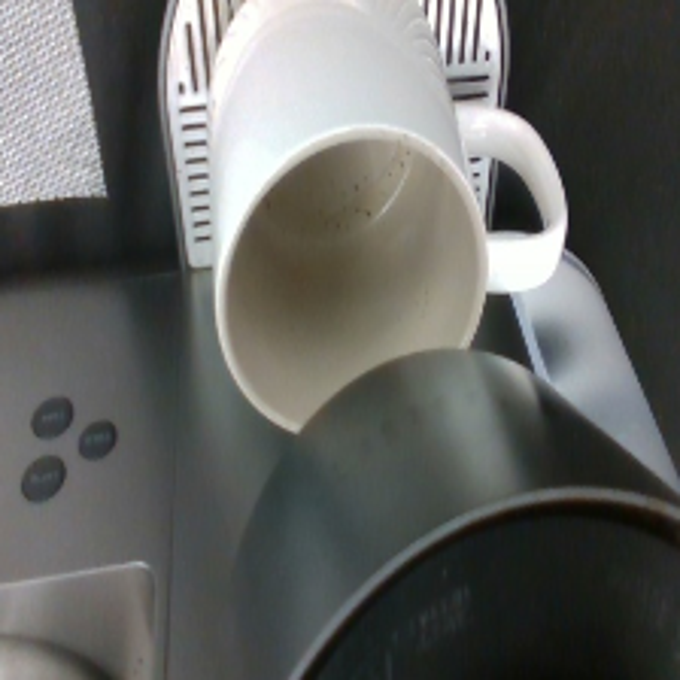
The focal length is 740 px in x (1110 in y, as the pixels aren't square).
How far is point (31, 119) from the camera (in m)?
0.33
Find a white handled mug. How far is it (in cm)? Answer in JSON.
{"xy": [350, 232], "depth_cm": 34.0}
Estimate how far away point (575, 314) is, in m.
0.37
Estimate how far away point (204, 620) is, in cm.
25.5
